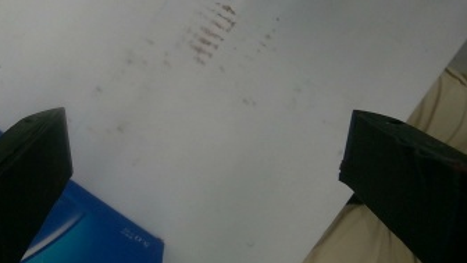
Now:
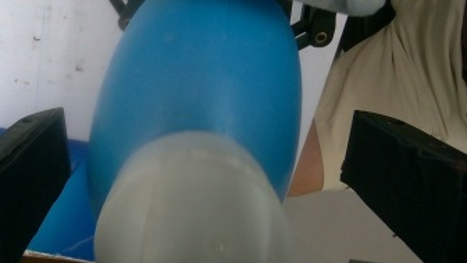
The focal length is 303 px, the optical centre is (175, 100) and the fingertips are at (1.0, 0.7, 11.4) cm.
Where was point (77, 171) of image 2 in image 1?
[82, 224]
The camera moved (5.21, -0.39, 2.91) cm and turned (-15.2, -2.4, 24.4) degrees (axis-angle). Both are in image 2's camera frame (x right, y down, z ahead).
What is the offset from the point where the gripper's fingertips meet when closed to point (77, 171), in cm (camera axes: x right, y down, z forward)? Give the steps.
Match in image 1: (82, 224)
Lens distortion: small
Without the rotation = (82, 224) rotated by (15.2, 2.4, -24.4) degrees = (140, 161)
Shift in x = 140 - 77 = 63 px
Pixels from centre = 140 - 175 = -35 px
Depth = (focal length · move right - pixels from centre · move ahead) / shift = (303 · 5.21 - (-35) · 2.91) / 63 = (1578.63 - (-101.85)) / 63 = 1680.48 / 63 = 26.7 cm
Right of the camera = (x - centre x) · depth / focal length = (77 - 175) · 26.7 / 303 = -8.6 cm
Down from the camera = (y - centre y) · depth / focal length = (171 - 100) · 26.7 / 303 = 6.3 cm
Offset = (right, down, depth) - fingertips = (-8.6, 6.3, 26.7) - (1.0, 0.7, 11.4) = (-9.6, 5.6, 15.3) cm
If I closed now, would that point be between the fingertips? no
